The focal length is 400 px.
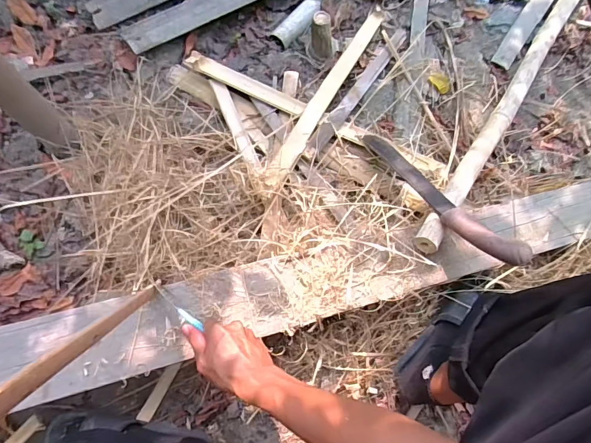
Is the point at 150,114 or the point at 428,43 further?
the point at 428,43

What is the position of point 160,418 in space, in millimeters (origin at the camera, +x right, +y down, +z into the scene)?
(-223, 330, 674)

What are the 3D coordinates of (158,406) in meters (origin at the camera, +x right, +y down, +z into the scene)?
(-0.228, 0.312, 0.680)

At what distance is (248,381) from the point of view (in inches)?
17.09

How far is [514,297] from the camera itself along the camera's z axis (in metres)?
0.470

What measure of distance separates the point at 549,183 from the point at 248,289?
0.622 meters

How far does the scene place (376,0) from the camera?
3.254 feet

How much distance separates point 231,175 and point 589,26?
98.7cm

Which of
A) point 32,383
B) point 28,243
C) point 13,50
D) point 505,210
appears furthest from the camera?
point 13,50

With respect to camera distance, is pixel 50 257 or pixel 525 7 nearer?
pixel 50 257

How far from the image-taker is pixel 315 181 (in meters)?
0.753

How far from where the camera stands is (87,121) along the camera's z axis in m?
0.795

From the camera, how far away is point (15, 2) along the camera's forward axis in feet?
3.144

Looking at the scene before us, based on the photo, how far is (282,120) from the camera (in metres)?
0.847

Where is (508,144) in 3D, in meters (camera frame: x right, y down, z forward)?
(0.471, -0.167, 0.857)

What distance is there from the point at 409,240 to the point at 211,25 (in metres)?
0.690

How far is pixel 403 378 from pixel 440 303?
0.143 meters

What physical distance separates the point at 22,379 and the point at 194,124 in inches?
26.88

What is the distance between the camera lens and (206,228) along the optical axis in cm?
76.4

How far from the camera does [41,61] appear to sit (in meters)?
0.918

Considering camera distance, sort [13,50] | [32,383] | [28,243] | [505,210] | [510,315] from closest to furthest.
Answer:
[32,383], [510,315], [505,210], [28,243], [13,50]

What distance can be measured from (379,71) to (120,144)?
1.799 ft
